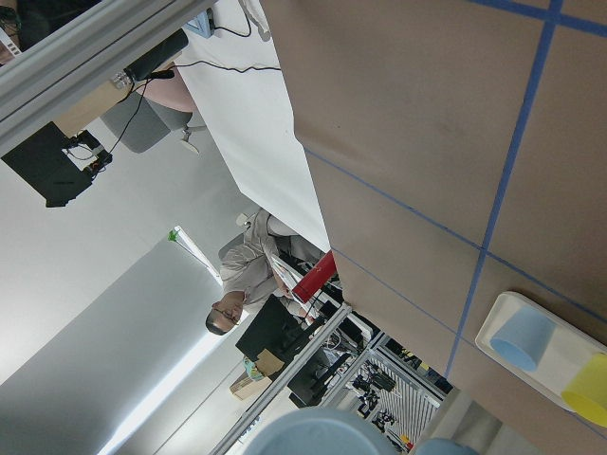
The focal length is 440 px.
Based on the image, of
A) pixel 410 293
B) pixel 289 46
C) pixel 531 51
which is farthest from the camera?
pixel 410 293

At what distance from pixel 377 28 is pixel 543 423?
3.272 ft

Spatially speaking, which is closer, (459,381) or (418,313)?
(418,313)

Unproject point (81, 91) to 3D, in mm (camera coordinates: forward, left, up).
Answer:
(484, 247, 149)

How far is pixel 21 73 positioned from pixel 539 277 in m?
0.70

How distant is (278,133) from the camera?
119.1cm

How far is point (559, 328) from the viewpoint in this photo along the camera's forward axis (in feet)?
2.27

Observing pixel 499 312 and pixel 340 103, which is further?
pixel 499 312

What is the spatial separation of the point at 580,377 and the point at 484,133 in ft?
1.35

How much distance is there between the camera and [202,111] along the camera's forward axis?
1.49 metres

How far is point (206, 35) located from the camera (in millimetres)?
1015

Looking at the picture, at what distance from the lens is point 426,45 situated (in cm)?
48.4

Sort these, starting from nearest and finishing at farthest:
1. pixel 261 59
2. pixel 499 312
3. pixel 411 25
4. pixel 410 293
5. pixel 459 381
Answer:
pixel 411 25
pixel 499 312
pixel 261 59
pixel 410 293
pixel 459 381

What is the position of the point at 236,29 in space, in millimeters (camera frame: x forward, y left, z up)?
(956, 148, 428)

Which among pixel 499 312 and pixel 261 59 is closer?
pixel 499 312

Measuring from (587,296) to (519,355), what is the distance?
159 millimetres

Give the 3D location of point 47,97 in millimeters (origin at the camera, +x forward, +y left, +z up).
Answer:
(462, 271, 136)

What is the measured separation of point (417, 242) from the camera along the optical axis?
83.5 centimetres

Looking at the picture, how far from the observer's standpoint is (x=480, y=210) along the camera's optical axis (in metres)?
0.63

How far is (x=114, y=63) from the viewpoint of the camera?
49.5 cm

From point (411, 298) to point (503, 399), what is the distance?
368mm

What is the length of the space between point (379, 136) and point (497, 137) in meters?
0.20

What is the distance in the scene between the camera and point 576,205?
49.5cm
